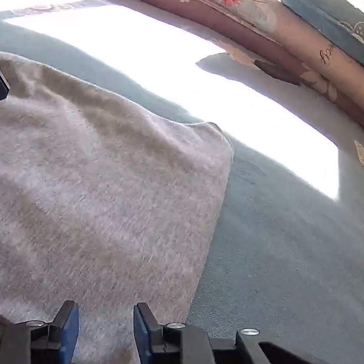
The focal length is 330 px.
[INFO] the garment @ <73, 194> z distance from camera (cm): 21.0
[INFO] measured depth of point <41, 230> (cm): 18.4
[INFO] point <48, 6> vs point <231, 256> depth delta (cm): 34.1
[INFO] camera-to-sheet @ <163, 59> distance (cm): 55.7
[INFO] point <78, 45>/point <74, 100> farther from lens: point <78, 45>
